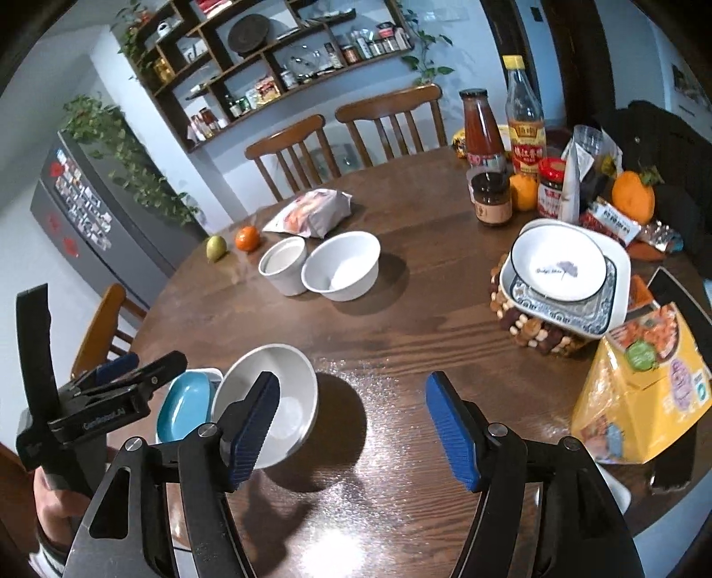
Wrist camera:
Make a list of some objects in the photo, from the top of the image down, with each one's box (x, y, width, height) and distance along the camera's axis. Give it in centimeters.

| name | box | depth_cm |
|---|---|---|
| glass bottle | [503, 55, 43, 124] | 27.4 |
| wooden chair | [335, 84, 112, 83] | 90.6 |
| glass bottle | [459, 88, 47, 85] | 37.4 |
| glass bottle | [226, 91, 16, 27] | 103.4 |
| wooden chair | [245, 115, 96, 86] | 110.6 |
| yellow food package | [451, 128, 16, 31] | 51.9 |
| white plastic food bag | [558, 146, 22, 78] | 24.3 |
| brown glass jar | [470, 172, 43, 54] | 32.2 |
| white plastic food bag | [263, 189, 89, 49] | 48.0 |
| white bowl | [511, 225, 96, 77] | 24.3 |
| white bowl | [301, 232, 79, 69] | 42.3 |
| green pear | [206, 235, 21, 28] | 64.3 |
| white cup | [258, 237, 49, 59] | 44.6 |
| white bowl | [211, 344, 107, 125] | 29.0 |

